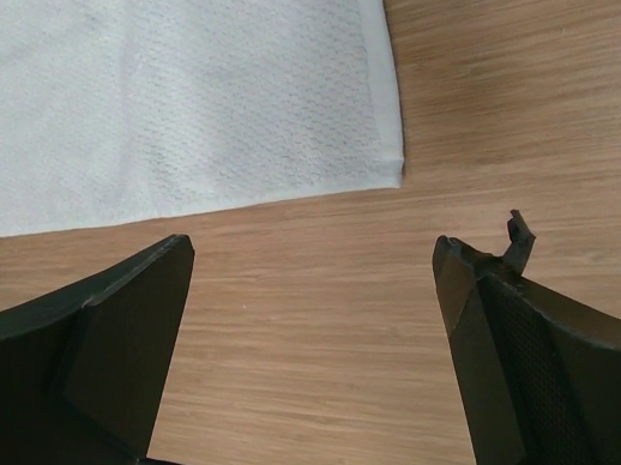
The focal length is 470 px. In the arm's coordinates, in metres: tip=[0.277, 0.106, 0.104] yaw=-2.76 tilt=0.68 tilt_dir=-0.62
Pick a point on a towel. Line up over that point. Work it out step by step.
Towel: at (167, 58)
Spot straight below the gripper: (385, 176)
Gap right in the image ≈ -0.125 m
Gap up in the image ≈ 0.050 m
Image right, in the arm's axes = (cos(yaw), sin(yaw)) = (cos(-2.76), sin(-2.76)) = (-0.928, -0.372)
Image up, in the arm's axes = (-sin(yaw), cos(yaw)) = (0.372, -0.928)
Move = gap right · image right + gap up · image up = -0.125 · (-0.928, -0.372) + 0.050 · (0.372, -0.928) = (0.135, 0.000) m
Goal = tip + move = (0.277, 0.106) + (0.135, 0.000) = (0.412, 0.106) m
Length of the move = √(0.135² + 0.000²) = 0.135 m
Lined up before the move (within 0.02 m)? 0.135 ≥ 0.02, so no
